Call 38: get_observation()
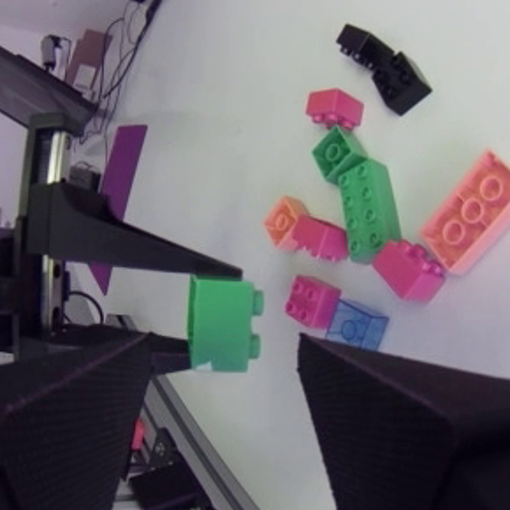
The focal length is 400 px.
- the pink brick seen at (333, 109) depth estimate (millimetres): 271
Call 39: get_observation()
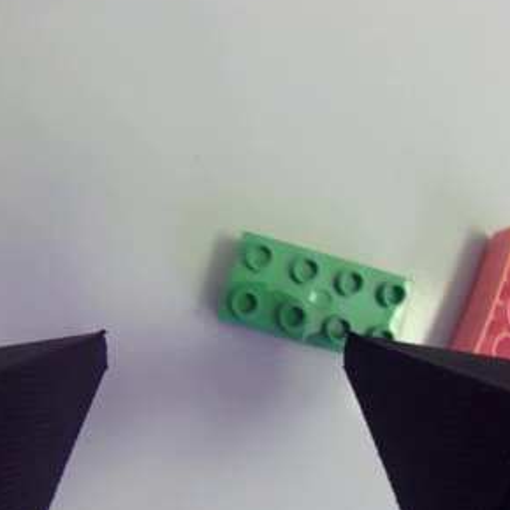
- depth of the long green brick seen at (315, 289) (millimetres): 131
